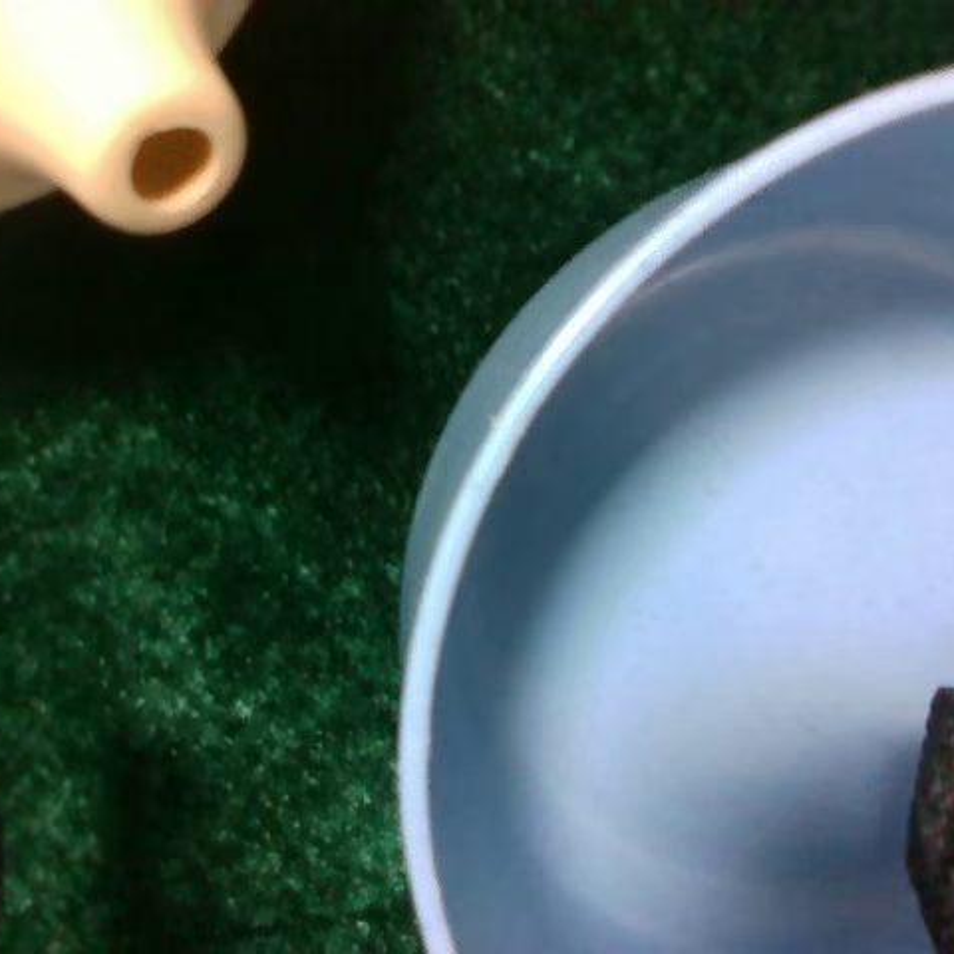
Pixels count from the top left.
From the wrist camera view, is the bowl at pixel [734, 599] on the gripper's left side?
no
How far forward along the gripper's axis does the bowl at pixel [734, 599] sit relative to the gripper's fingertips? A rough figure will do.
~4cm
